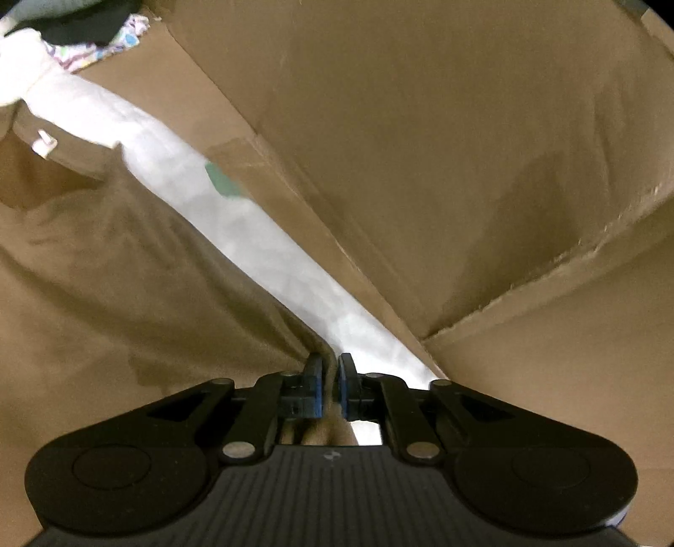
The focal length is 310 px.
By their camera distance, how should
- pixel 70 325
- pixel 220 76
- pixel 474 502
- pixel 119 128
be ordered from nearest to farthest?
pixel 474 502 → pixel 70 325 → pixel 119 128 → pixel 220 76

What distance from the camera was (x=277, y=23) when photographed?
6.26 inches

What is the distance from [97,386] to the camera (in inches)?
4.23

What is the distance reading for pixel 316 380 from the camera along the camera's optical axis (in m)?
0.098

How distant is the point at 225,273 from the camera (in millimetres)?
151

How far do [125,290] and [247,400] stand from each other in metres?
0.100

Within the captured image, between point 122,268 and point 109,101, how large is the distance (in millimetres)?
174

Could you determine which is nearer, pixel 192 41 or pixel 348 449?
pixel 348 449

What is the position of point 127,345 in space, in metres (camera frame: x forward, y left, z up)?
(0.121, 0.095, -0.029)

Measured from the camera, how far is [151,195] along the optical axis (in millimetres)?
165

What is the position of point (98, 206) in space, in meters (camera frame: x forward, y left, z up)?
(0.140, 0.135, 0.045)

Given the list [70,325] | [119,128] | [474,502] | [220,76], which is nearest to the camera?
[474,502]

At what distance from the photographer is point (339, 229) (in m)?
0.216

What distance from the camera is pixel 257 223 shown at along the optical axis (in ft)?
0.602

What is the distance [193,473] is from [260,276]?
0.429ft

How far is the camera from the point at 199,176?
0.604ft

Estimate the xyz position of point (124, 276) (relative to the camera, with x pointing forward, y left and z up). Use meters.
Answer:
(0.132, 0.103, 0.004)

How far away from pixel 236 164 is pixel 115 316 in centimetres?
14.9

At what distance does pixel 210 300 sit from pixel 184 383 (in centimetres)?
4.3

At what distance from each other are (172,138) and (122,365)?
162mm

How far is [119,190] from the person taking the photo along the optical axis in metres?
0.154

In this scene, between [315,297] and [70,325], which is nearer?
[70,325]

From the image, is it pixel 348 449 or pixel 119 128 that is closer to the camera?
pixel 348 449
